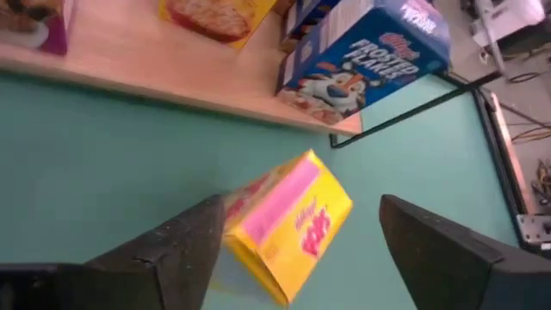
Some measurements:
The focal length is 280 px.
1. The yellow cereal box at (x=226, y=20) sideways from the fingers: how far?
51 millimeters to the left.
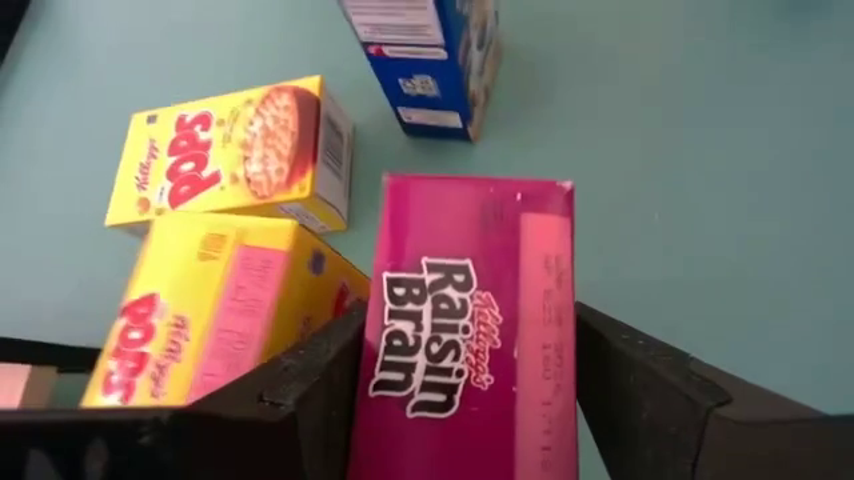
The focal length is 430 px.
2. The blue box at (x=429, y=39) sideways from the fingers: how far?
11 millimeters to the left.
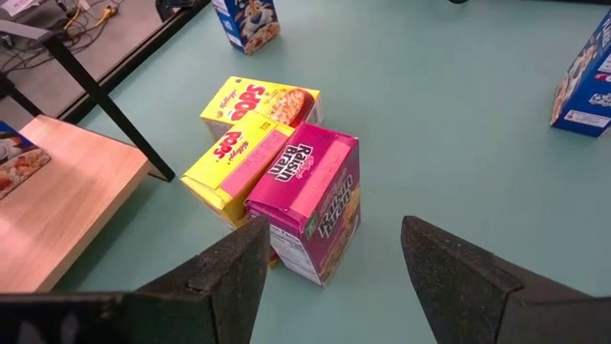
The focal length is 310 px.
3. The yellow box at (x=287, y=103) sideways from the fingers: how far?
33 millimeters to the left.
